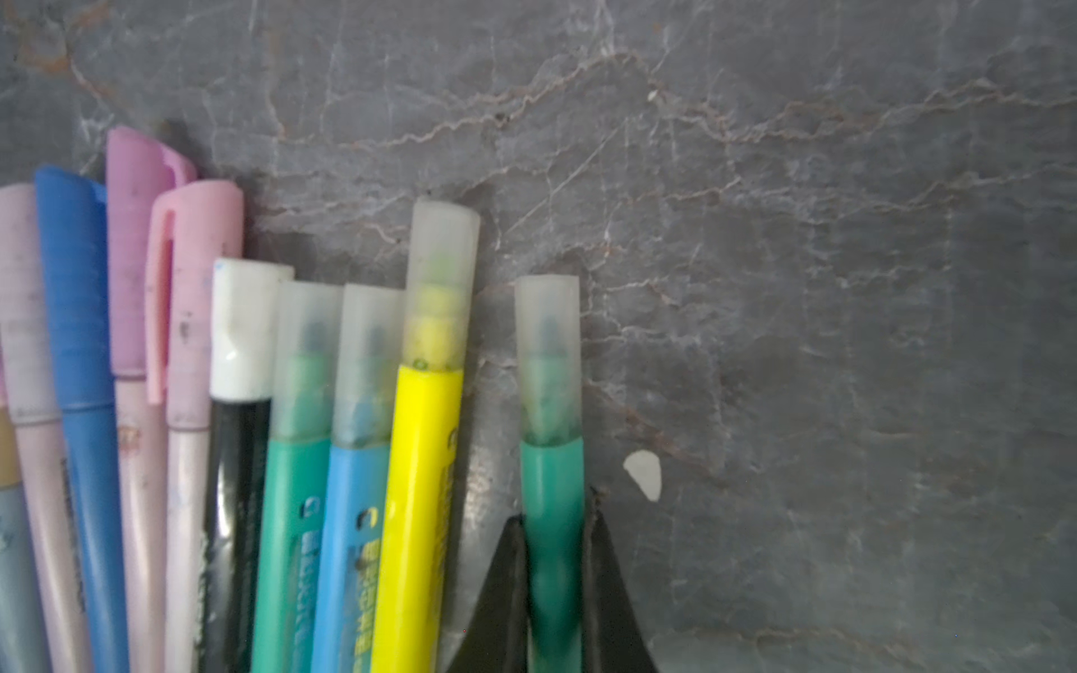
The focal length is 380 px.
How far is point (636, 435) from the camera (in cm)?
9.6
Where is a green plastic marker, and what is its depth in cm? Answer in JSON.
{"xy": [308, 328], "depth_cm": 9.1}
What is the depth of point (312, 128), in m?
0.100
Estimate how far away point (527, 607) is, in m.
0.080
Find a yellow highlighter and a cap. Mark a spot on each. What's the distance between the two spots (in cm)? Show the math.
Yellow highlighter: pixel (439, 256), depth ≈ 8.4 cm
Cap: pixel (248, 281), depth ≈ 8.8 cm
Offset in the image plane ≈ 4.6 cm
Depth offset = 8.8 - 8.4 = 0.4 cm
Total distance = √(offset in the image plane² + depth offset²) = √(4.6² + 0.4²) = 4.6 cm
